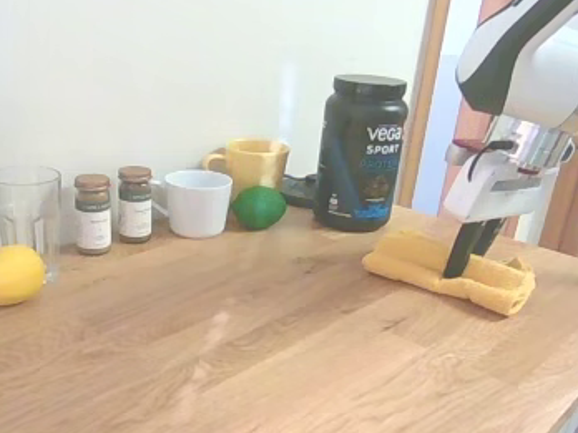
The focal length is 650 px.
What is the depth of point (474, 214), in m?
0.750
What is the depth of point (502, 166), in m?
0.733
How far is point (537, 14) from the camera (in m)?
0.569
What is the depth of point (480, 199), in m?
0.741
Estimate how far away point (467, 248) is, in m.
0.830
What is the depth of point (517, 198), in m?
0.806
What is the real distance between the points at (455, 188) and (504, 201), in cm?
8.1
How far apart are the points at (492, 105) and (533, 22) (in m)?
0.097
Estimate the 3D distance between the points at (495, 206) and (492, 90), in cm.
18.1
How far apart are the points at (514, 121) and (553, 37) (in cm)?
13.4
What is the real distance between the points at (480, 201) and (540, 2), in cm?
23.6
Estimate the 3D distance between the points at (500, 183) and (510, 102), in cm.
13.6
